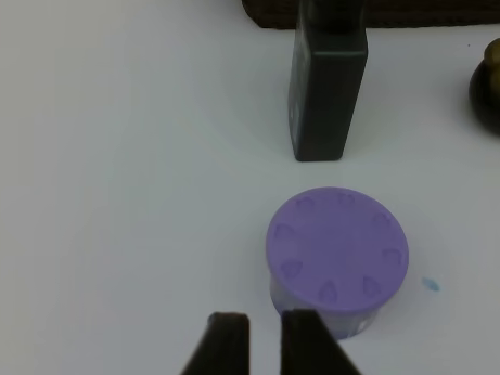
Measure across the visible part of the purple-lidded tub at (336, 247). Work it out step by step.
Real size ~ 7.4 cm
Edges: (268, 230), (398, 287)
Size in pixels = sqrt((398 - 268)**2 + (287 - 230)**2) = 142 px
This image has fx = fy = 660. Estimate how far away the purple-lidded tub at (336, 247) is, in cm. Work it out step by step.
Distance from the camera = focal length * real size / size in pixels = 660 * 7.4 / 142 = 34.4 cm
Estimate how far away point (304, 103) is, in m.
0.404
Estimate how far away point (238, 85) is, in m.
0.490
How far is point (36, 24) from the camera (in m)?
0.522
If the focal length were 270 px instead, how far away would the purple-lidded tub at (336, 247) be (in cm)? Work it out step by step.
Distance from the camera = focal length * real size / size in pixels = 270 * 7.4 / 142 = 14.1 cm
